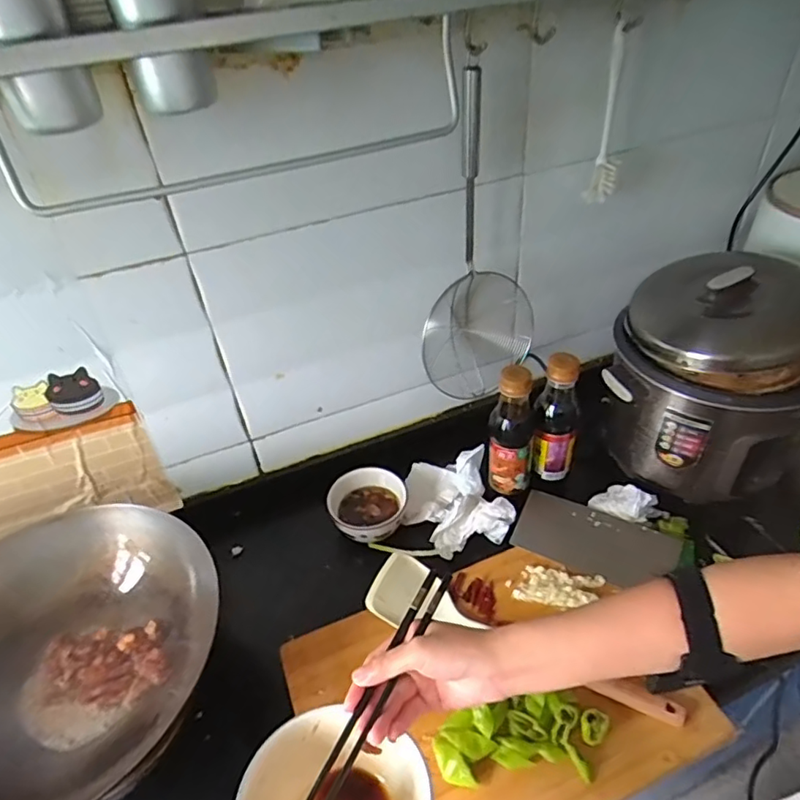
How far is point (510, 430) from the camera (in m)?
0.788
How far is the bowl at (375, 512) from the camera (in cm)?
85.7
